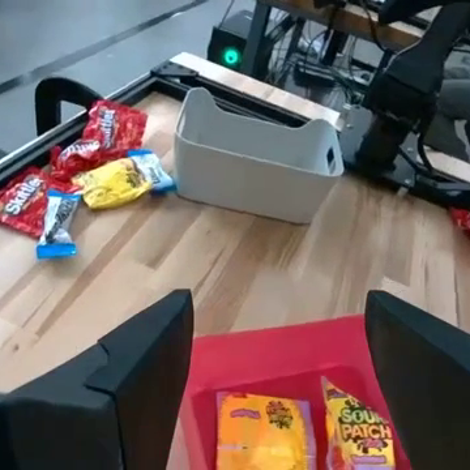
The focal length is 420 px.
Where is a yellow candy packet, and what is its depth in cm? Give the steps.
Location: (264, 423)
Edges: (218, 430), (312, 430)
Apparent size = 312 - 218 = 94 px
Real size ~ 7.4 cm
Depth = focal length * real size / apparent size = 420 * 7.4 / 94 = 33.1 cm
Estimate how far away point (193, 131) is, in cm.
55.8
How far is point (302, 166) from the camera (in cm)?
57.8
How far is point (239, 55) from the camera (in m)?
2.015
